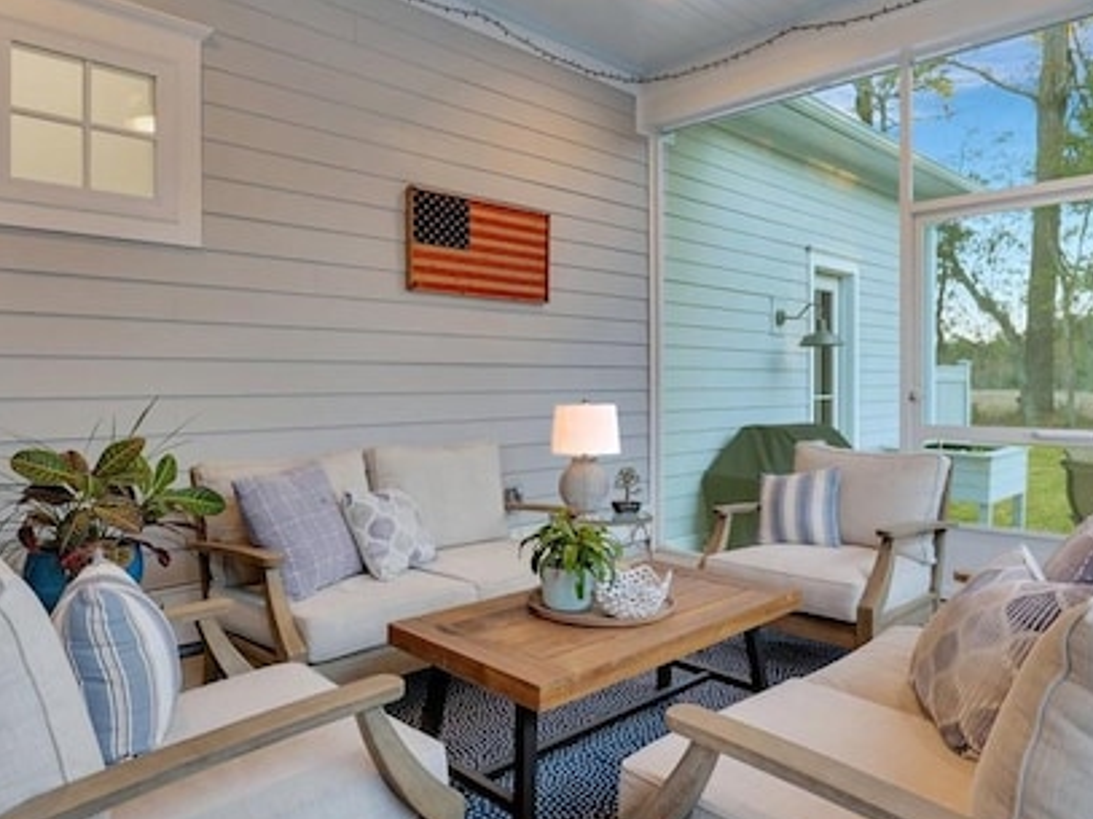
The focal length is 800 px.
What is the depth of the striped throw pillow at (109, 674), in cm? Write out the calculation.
Endpoints: (91, 564), (157, 747)
True size ≈ 37.7 cm
Size in pixels = √((157 - 91)² + (747 - 564)²) = 195 px
Depth = focal length · true size / size in pixels = 800 · 37.7 / 195 = 154.7 cm
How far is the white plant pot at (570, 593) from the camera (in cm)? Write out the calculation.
Endpoints: (538, 590), (594, 590)
True size ≈ 17.8 cm
Size in pixels = 594 - 538 = 56 px
Depth = focal length · true size / size in pixels = 800 · 17.8 / 56 = 254.3 cm
